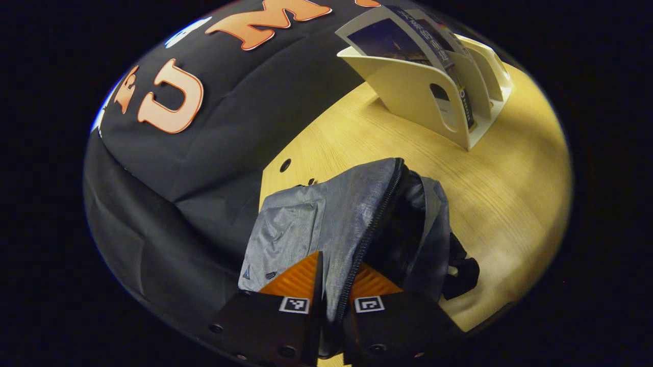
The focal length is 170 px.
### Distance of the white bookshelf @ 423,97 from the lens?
Approximately 16.5 cm.

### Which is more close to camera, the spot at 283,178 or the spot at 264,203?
The spot at 264,203, by the look of it.

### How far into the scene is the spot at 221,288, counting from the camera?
The depth is 42.3 cm.

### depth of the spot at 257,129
It's about 53.7 cm away.

